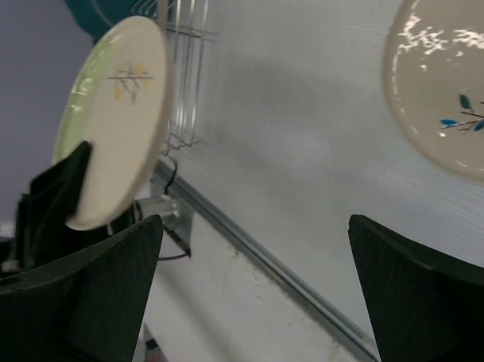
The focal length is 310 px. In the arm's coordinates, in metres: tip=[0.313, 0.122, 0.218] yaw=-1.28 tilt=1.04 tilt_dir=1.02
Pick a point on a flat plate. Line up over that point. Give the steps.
Flat plate: at (452, 84)
Spot straight below the gripper: (432, 174)
Error right in the picture ≈ 0.013 m
Error up in the picture ≈ 0.082 m
Picture right, in the arm's axes = (cos(yaw), sin(yaw)) = (cos(-1.28), sin(-1.28)) = (0.287, -0.958)
Picture up, in the arm's axes = (-sin(yaw), cos(yaw)) = (0.958, 0.287)
Move = error right · picture right + error up · picture up = 0.013 · (0.287, -0.958) + 0.082 · (0.958, 0.287) = (0.082, 0.011) m
New position = tip + move = (0.313, 0.122) + (0.082, 0.011) = (0.395, 0.133) m
Distance to move = √(0.082² + 0.011²) = 0.083 m
Lined up to begin with (within 0.02 m)? 0.083 ≥ 0.02, so no
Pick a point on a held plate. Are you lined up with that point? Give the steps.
Held plate: at (119, 115)
Spot straight below the gripper: (432, 174)
Error right in the picture ≈ -0.187 m
Error up in the picture ≈ 0.056 m
Picture right, in the arm's axes = (cos(yaw), sin(yaw)) = (cos(-1.28), sin(-1.28)) = (0.287, -0.958)
Picture up, in the arm's axes = (-sin(yaw), cos(yaw)) = (0.958, 0.287)
Move = error right · picture right + error up · picture up = -0.187 · (0.287, -0.958) + 0.056 · (0.958, 0.287) = (0.000, 0.195) m
New position = tip + move = (0.313, 0.122) + (0.000, 0.195) = (0.313, 0.317) m
Distance to move = √(0.000² + 0.195²) = 0.195 m
Lined up (within 0.02 m)? 0.195 ≥ 0.02, so no
